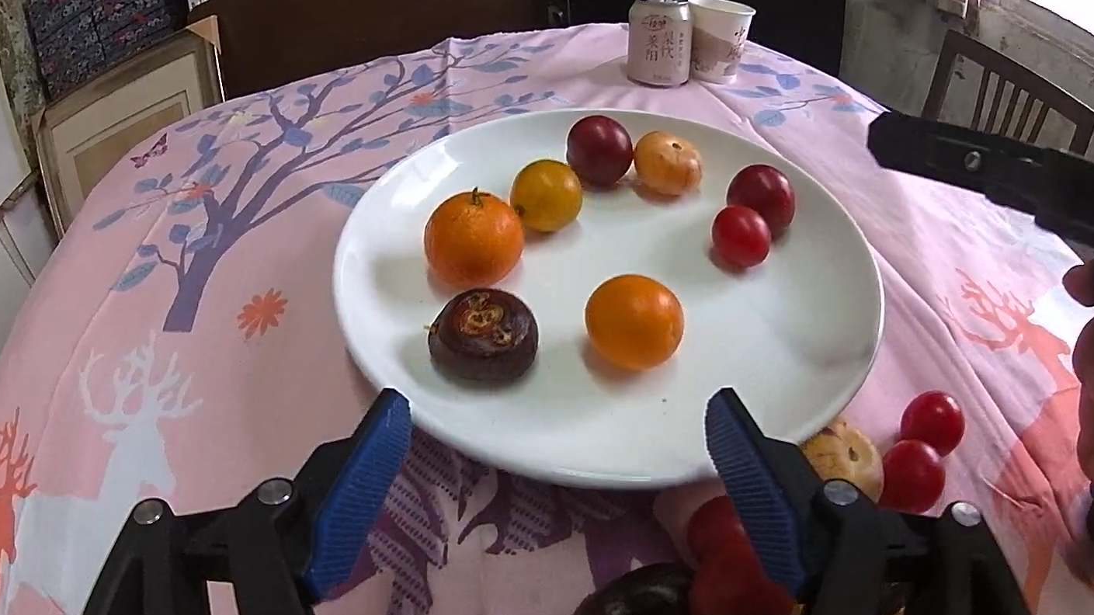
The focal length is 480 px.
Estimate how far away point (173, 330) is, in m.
0.208
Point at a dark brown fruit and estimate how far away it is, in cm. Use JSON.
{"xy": [484, 339], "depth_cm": 17.1}
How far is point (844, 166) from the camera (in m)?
0.318
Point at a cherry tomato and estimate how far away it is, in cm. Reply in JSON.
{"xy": [738, 231], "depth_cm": 22.0}
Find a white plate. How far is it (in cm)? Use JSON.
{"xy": [790, 332], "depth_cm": 19.7}
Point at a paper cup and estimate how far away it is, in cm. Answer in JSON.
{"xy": [720, 24], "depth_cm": 41.2}
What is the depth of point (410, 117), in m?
0.404
